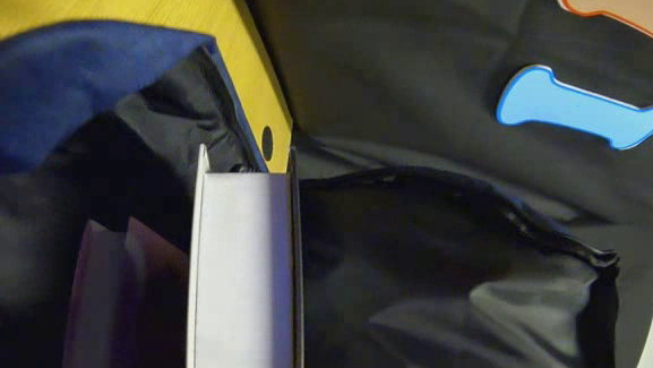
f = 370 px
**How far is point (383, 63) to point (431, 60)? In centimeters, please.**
6.1 cm.

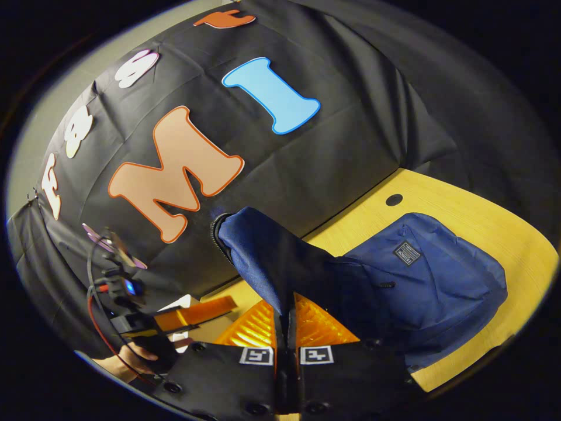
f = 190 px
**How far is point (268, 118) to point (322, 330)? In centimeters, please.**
51.9 cm.

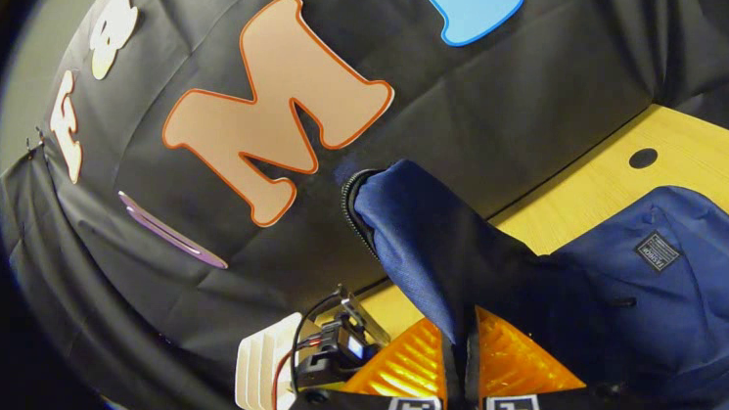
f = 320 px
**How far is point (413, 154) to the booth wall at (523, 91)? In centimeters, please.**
22.4 cm.

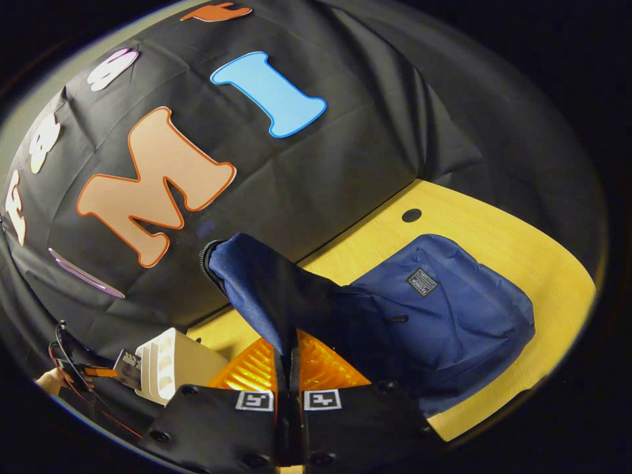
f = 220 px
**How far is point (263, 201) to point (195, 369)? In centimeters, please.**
47.5 cm.

